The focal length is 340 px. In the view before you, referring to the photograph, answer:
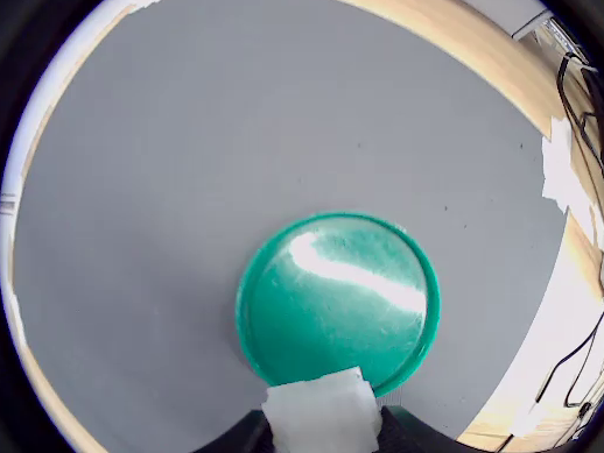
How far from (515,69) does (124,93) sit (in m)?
0.260

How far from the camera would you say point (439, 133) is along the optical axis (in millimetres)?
141

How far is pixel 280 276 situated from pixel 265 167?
4.6 cm

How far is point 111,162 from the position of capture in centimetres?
14.0

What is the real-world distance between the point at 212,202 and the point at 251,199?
0.056 feet

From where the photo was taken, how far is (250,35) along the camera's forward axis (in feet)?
0.479

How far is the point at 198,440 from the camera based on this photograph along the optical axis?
12.7cm

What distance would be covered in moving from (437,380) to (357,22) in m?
0.197

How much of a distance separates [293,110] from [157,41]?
0.381ft

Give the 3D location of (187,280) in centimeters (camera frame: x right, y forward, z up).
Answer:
(-5.1, 13.5, -2.3)

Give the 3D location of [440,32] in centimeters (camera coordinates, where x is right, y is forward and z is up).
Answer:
(8.4, 14.8, 12.6)

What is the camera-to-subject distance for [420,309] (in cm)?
13.0

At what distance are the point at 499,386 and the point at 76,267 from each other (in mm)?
254

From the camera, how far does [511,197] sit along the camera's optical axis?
13.9 centimetres

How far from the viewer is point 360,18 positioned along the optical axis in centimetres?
14.7

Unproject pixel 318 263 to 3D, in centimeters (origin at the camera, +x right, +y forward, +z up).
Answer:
(0.7, 13.2, -1.5)

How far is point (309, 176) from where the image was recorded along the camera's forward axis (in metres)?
0.139

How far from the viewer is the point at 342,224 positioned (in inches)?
5.22
